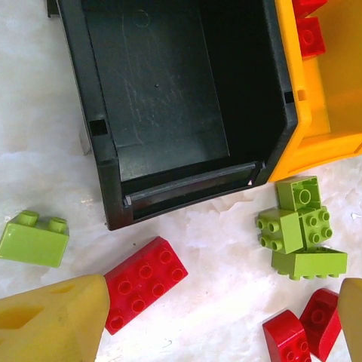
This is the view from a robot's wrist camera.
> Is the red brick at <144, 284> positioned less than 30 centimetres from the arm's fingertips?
Yep.
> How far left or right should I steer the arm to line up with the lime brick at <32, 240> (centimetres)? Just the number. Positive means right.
-11
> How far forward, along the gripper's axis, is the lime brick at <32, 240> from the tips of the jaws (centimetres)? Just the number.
6
